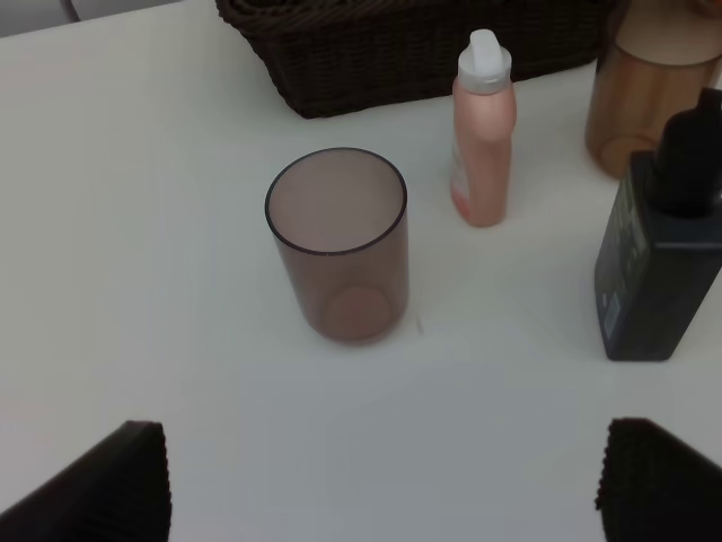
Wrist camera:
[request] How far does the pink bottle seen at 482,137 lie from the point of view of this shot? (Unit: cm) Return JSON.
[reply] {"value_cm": 38.5}
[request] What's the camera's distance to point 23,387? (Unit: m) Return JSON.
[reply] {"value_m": 0.403}
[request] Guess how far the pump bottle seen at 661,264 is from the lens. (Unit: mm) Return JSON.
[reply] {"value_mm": 310}
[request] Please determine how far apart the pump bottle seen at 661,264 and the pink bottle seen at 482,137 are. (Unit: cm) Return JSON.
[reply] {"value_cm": 12.4}
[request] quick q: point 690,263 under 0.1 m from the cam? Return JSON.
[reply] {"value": false}
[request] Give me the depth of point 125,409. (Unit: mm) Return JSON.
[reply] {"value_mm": 393}
